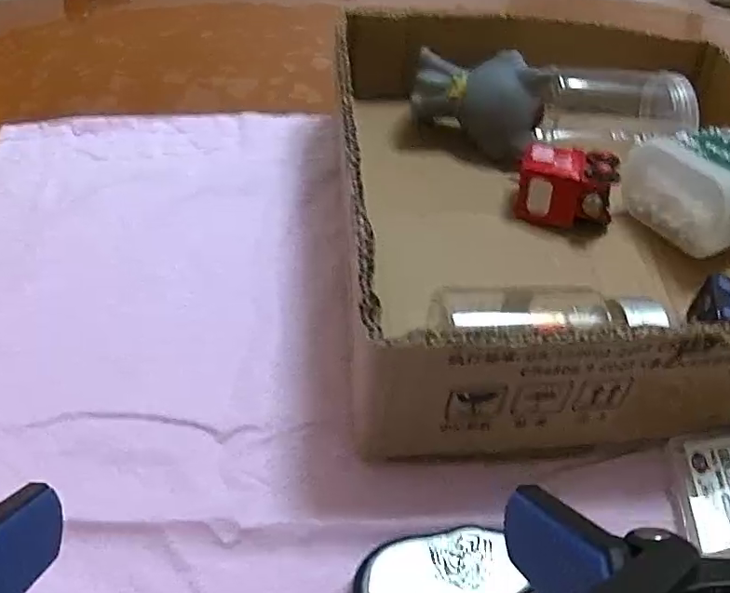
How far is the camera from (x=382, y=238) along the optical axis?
32.6 cm

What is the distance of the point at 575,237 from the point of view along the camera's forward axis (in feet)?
1.108

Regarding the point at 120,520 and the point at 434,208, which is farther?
the point at 434,208

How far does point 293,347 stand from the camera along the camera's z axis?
0.302 meters

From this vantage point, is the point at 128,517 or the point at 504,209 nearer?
the point at 128,517

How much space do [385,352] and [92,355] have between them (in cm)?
15.1

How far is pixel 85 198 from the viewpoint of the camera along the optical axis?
0.365 metres

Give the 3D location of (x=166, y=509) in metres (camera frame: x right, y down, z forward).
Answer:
(-0.074, 0.080, 0.245)

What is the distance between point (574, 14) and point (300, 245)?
40.8cm

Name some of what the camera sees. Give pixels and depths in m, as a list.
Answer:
- cardboard box (617, 391): 0.240 m
- oval badge (436, 586): 0.224 m

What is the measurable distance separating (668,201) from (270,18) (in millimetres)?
356

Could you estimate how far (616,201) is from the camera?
1.190ft

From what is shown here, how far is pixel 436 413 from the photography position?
24.1 centimetres

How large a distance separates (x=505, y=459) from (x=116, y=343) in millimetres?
176

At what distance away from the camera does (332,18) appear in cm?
53.6

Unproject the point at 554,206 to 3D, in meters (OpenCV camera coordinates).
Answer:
(0.094, -0.044, 0.331)

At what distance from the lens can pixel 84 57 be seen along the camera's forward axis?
1.580ft

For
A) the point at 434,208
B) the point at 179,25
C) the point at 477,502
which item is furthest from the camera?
the point at 179,25
